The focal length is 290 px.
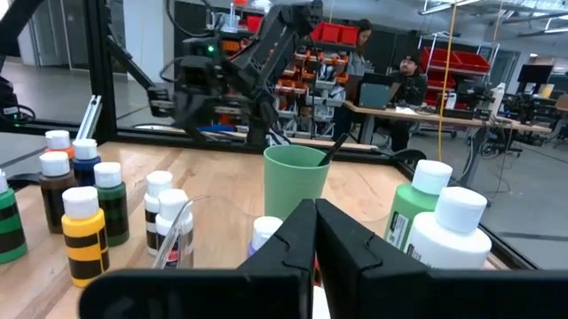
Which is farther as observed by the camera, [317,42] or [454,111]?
[454,111]

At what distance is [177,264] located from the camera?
0.974ft

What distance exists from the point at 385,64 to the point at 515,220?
261.7 centimetres

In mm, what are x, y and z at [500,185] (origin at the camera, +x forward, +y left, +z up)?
(3065, -2287, -257)

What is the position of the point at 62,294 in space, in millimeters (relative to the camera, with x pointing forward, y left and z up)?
(277, 216, -129)

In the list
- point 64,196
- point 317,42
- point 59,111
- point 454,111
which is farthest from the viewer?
point 59,111

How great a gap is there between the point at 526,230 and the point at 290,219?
2931mm

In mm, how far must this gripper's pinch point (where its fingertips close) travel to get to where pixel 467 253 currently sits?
142

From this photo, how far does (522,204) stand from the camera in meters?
2.70

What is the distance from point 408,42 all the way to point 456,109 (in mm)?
1876

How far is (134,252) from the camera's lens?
341mm

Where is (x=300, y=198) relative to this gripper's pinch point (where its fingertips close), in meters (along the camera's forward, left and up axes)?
(0.240, -0.007, -0.027)

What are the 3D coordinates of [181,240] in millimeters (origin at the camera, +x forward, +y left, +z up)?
(295, 107, -81)

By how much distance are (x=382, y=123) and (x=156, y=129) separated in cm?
212.6

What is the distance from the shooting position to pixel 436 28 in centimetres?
424.7

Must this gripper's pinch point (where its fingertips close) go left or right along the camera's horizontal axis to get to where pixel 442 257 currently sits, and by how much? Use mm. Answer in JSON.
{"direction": "right", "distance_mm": 95}

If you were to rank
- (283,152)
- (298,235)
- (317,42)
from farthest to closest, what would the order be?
(317,42), (283,152), (298,235)

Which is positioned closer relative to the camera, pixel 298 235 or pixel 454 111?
pixel 298 235

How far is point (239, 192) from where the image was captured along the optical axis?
0.51 metres

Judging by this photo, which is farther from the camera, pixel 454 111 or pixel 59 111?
pixel 59 111

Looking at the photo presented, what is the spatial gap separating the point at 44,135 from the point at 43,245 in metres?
0.47

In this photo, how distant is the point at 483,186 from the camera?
9.766 ft

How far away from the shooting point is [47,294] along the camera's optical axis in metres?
0.28

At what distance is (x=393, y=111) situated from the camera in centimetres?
222.5

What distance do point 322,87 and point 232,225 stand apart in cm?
189.4

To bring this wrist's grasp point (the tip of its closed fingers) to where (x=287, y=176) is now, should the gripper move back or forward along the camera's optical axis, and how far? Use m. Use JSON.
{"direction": "forward", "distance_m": 0.230}

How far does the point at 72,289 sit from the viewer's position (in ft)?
0.93
